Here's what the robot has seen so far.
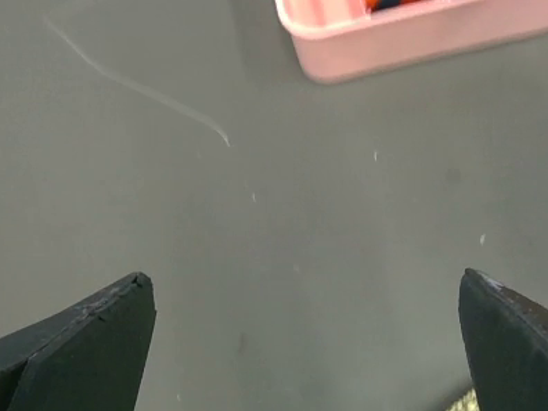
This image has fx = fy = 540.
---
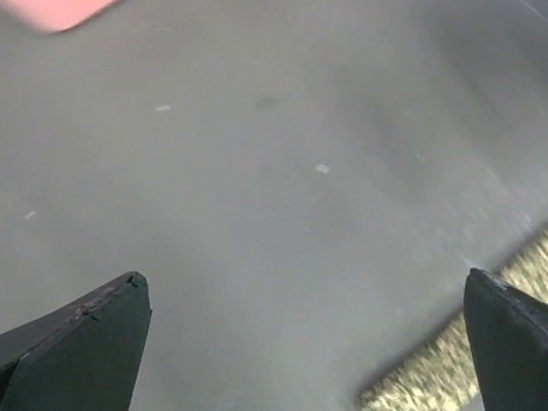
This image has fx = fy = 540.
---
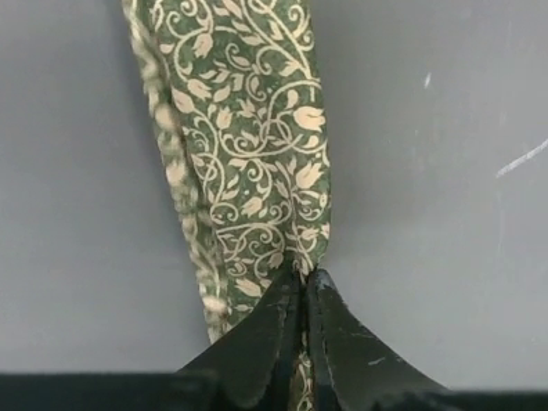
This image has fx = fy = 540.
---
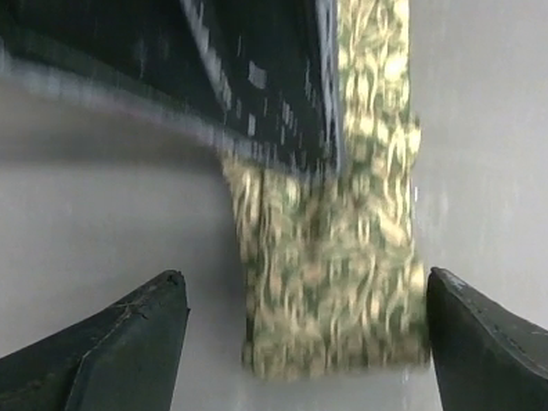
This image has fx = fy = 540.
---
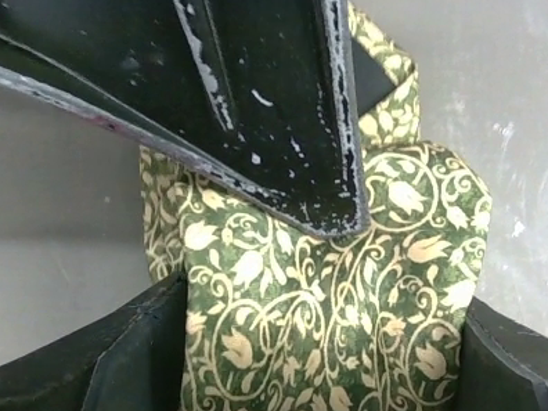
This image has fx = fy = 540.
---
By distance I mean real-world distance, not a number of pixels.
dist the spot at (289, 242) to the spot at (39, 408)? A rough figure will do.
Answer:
The spot at (39, 408) lies at a distance from the spot at (289, 242) of about 6 cm.
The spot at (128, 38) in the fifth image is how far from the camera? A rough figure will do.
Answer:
The estimated depth of the spot at (128, 38) in the fifth image from the camera is 9 cm.
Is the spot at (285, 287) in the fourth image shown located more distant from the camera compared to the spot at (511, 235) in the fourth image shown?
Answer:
no
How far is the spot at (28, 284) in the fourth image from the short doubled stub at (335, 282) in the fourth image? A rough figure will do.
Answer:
Measured point to point, the spot at (28, 284) in the fourth image and the short doubled stub at (335, 282) in the fourth image are 9 cm apart.
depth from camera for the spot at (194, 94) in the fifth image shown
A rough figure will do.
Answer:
Relative to the camera, the spot at (194, 94) in the fifth image shown sits at a depth of 9 cm.
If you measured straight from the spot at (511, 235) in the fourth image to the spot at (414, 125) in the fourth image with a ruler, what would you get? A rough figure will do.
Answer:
The Euclidean distance from the spot at (511, 235) in the fourth image to the spot at (414, 125) in the fourth image measures 5 cm.
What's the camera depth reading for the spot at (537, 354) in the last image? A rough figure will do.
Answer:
The spot at (537, 354) in the last image appears at a camera distance of 8 cm.
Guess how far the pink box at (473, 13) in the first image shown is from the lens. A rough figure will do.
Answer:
The pink box at (473, 13) in the first image shown appears at a camera distance of 40 cm.
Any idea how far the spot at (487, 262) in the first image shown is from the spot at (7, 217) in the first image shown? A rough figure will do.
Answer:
A string stretched from the spot at (487, 262) in the first image shown to the spot at (7, 217) in the first image shown would measure 41 cm.
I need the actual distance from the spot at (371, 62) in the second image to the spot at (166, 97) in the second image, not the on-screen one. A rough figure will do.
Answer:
The distance of the spot at (371, 62) in the second image from the spot at (166, 97) in the second image is about 13 cm.
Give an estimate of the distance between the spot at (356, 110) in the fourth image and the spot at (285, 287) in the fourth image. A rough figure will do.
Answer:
The segment joining the spot at (356, 110) in the fourth image and the spot at (285, 287) in the fourth image has a length of 5 cm.
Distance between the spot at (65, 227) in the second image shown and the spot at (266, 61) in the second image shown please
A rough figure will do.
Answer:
The direct distance between the spot at (65, 227) in the second image shown and the spot at (266, 61) in the second image shown works out to 16 cm.
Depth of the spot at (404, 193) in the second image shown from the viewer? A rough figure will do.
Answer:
The estimated depth of the spot at (404, 193) in the second image shown from the camera is 33 cm.
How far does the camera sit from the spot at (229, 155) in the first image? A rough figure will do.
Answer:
The scene depth at the spot at (229, 155) in the first image is 47 cm.
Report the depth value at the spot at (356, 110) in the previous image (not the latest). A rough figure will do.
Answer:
The spot at (356, 110) in the previous image (not the latest) lies at roughly 14 cm from the camera.
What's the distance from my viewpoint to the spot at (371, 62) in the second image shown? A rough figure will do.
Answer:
The distance between the camera and the spot at (371, 62) in the second image shown comes out to 34 cm.
